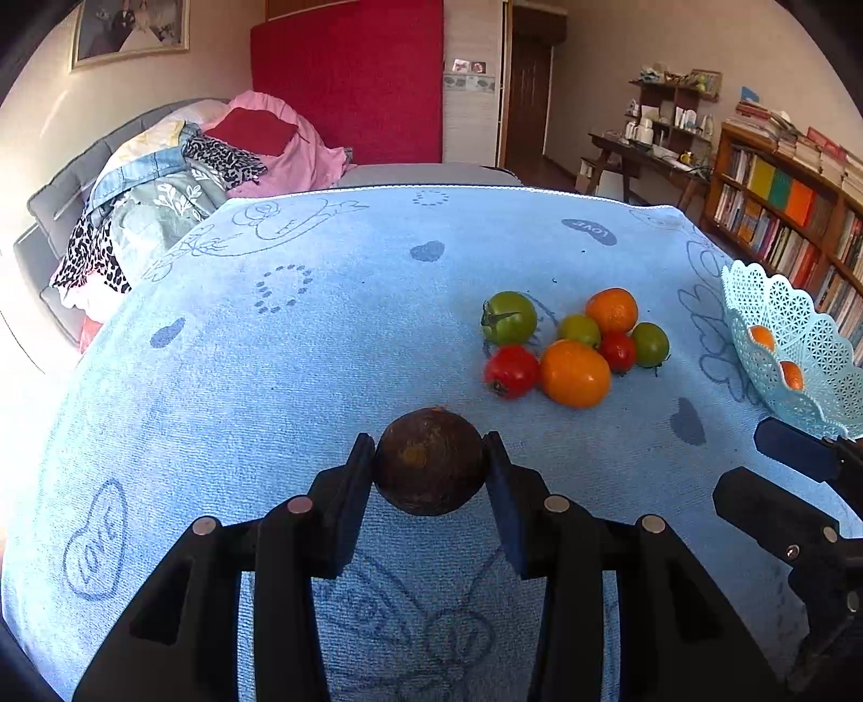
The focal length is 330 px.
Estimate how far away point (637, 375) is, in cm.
19.0
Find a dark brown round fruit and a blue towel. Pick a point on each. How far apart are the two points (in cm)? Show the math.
Dark brown round fruit: at (429, 468), depth ≈ 10.6 cm
Blue towel: at (270, 378), depth ≈ 18.0 cm
Gap across the image ≈ 9.6 cm
Depth gap = 18.0 − 10.6 = 7.4 cm
Distance = √(gap across the image² + depth gap²) = √(9.6² + 7.4²) = 12.1 cm
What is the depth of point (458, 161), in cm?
284.2
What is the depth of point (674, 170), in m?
1.138
